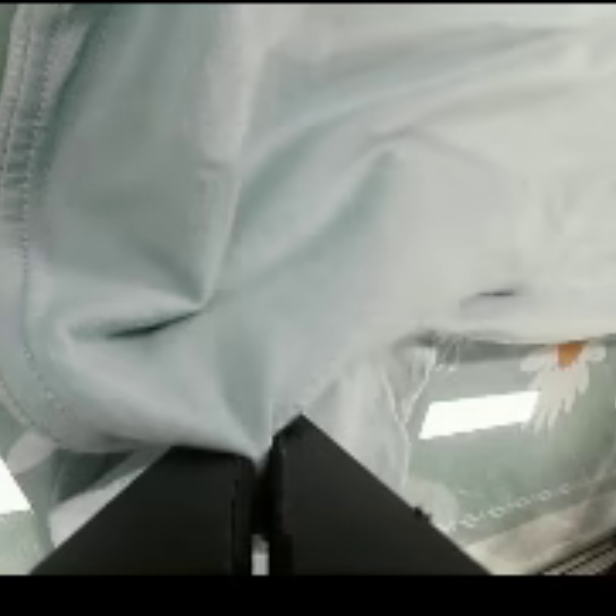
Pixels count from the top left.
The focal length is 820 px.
### Any idea how far the surface at column 604, row 447 is from the surface at column 539, row 481? I need it in cm. Digits only.
9.8

### How far are the surface at column 505, row 505 and the surface at column 450, row 467 from each other? I need it in cm. Digits only.
9.6

### Can you tell if the surface at column 563, row 474 is closer to the camera than the surface at column 450, row 467?
no

### Which is more close to camera, the surface at column 505, row 505 or the surface at column 604, row 447?
surface at column 505, row 505

